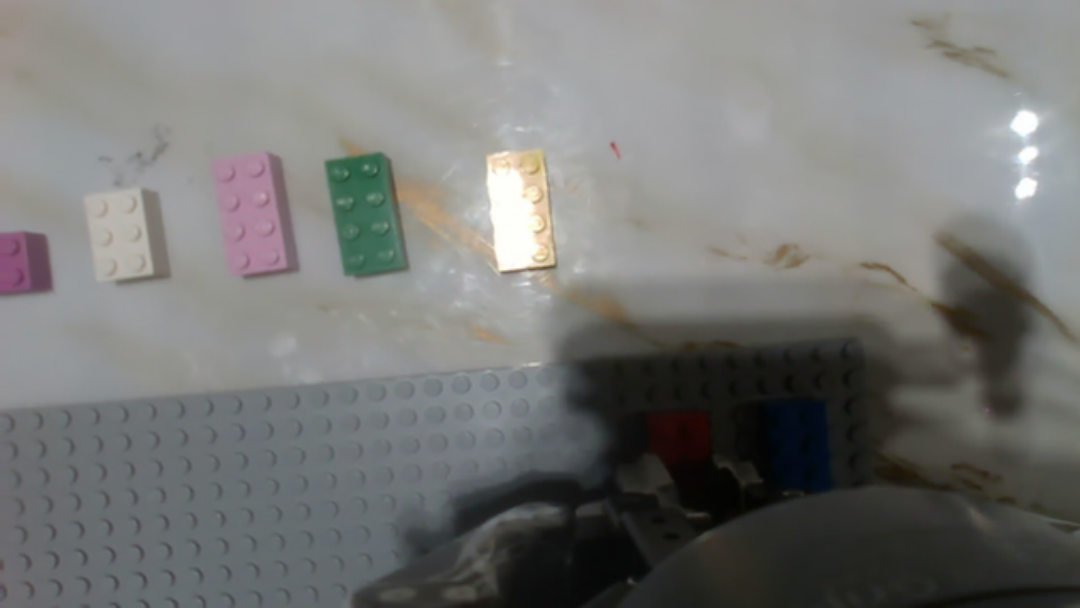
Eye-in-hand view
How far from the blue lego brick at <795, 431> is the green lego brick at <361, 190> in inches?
Straight line: 5 in.

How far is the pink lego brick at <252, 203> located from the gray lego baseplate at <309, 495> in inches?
~3 in

